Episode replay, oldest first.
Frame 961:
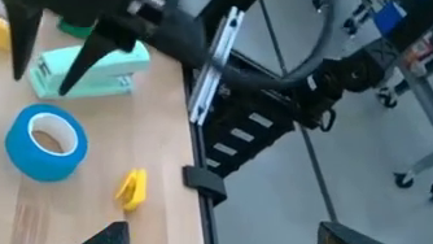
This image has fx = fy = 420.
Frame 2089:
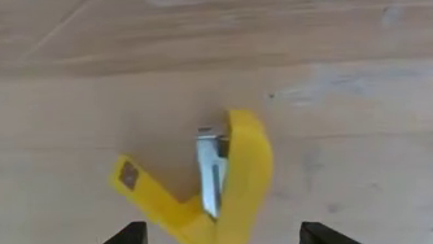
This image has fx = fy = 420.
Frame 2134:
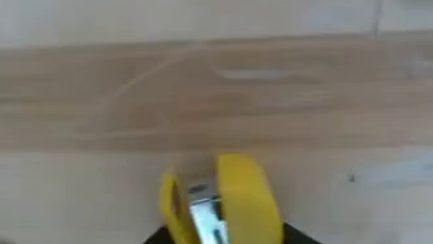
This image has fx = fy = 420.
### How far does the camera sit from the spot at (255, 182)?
Looking through the camera, the spot at (255, 182) is about 8.7 cm away.

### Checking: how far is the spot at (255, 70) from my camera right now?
The scene depth at the spot at (255, 70) is 8.8 cm.

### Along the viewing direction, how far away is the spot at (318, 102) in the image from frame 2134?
From where the picture was taken, the spot at (318, 102) in the image from frame 2134 is about 9.0 cm away.

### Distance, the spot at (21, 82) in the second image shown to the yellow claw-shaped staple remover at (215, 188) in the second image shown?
The estimated distance from the yellow claw-shaped staple remover at (215, 188) in the second image shown to the spot at (21, 82) in the second image shown is 6.3 cm.

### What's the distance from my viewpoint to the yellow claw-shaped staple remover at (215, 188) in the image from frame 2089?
In camera coordinates, the yellow claw-shaped staple remover at (215, 188) in the image from frame 2089 has a depth of 11.3 cm.

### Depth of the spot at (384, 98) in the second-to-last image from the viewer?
The spot at (384, 98) in the second-to-last image lies at roughly 11.8 cm from the camera.

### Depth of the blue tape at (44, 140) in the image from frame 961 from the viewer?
The blue tape at (44, 140) in the image from frame 961 lies at roughly 34.1 cm from the camera.

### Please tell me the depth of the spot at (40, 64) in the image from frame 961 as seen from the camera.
The spot at (40, 64) in the image from frame 961 is at a depth of 37.5 cm.

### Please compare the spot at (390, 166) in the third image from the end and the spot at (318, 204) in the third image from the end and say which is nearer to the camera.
Depth-wise, of the spot at (390, 166) in the third image from the end and the spot at (318, 204) in the third image from the end, the nearer is the spot at (318, 204) in the third image from the end.

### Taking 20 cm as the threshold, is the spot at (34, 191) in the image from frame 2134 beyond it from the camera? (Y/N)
N

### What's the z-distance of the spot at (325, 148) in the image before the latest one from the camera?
Relative to the camera, the spot at (325, 148) in the image before the latest one sits at a depth of 12.3 cm.

